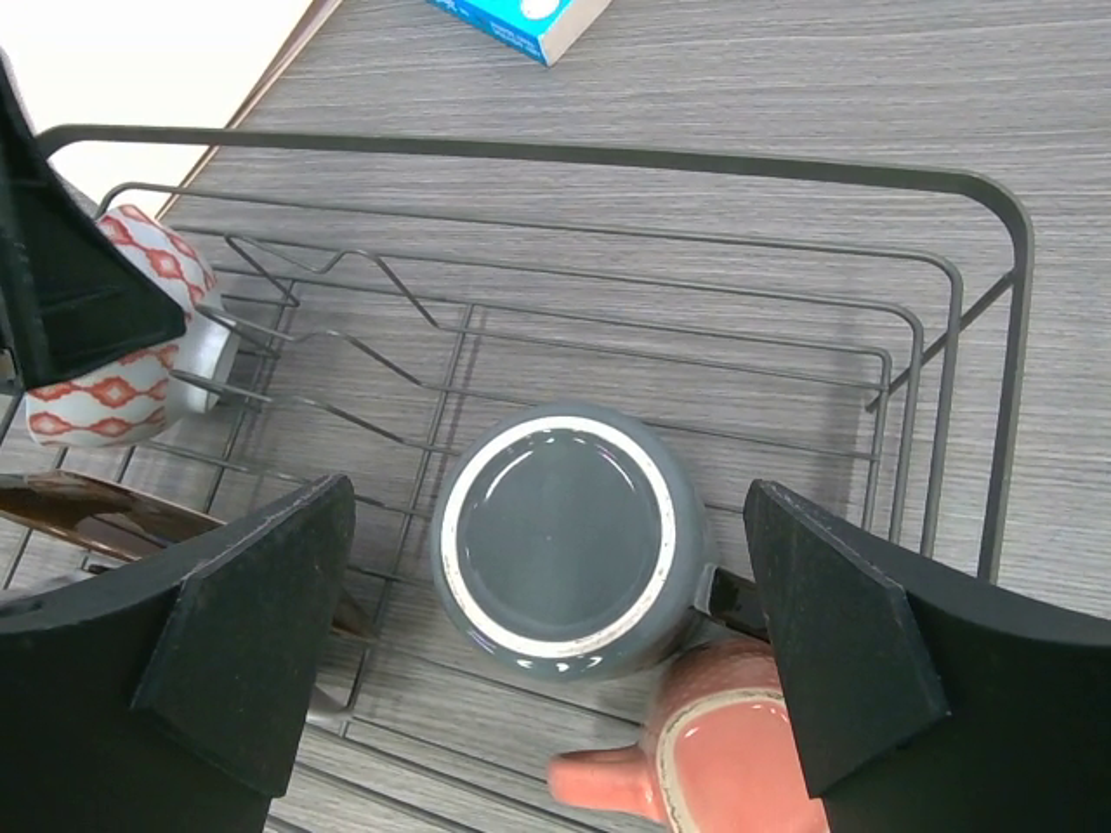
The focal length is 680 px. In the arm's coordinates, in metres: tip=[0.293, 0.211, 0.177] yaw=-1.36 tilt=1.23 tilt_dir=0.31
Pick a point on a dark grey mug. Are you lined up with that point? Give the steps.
Dark grey mug: at (577, 568)
Where the gripper would land if it went straight down: (596, 537)
Error right in the image ≈ -0.006 m
Error up in the image ≈ -0.009 m
Image right, in the arm's axes = (cos(yaw), sin(yaw)) = (cos(-1.36), sin(-1.36)) = (0.209, -0.978)
Image up, in the arm's axes = (-sin(yaw), cos(yaw)) = (0.978, 0.209)
Move = error right · image right + error up · image up = -0.006 · (0.209, -0.978) + (-0.009) · (0.978, 0.209) = (-0.010, 0.004) m
Goal = tip + move = (0.293, 0.211) + (-0.010, 0.004) = (0.283, 0.215) m
Length of the move = √((-0.010)² + 0.004²) = 0.011 m
Lined up (within 0.02 m)? 0.011 < 0.02, so yes
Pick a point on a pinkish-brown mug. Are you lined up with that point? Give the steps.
Pinkish-brown mug: at (712, 767)
Where the gripper would land if it went straight down: (596, 537)
Error right in the image ≈ 0.029 m
Error up in the image ≈ -0.059 m
Image right, in the arm's axes = (cos(yaw), sin(yaw)) = (cos(-1.36), sin(-1.36)) = (0.209, -0.978)
Image up, in the arm's axes = (-sin(yaw), cos(yaw)) = (0.978, 0.209)
Move = error right · image right + error up · image up = 0.029 · (0.209, -0.978) + (-0.059) · (0.978, 0.209) = (-0.052, -0.041) m
Goal = tip + move = (0.293, 0.211) + (-0.052, -0.041) = (0.241, 0.170) m
Length of the move = √((-0.052)² + (-0.041)²) = 0.066 m
Lined up (within 0.02 m)? 0.066 ≥ 0.02, so no
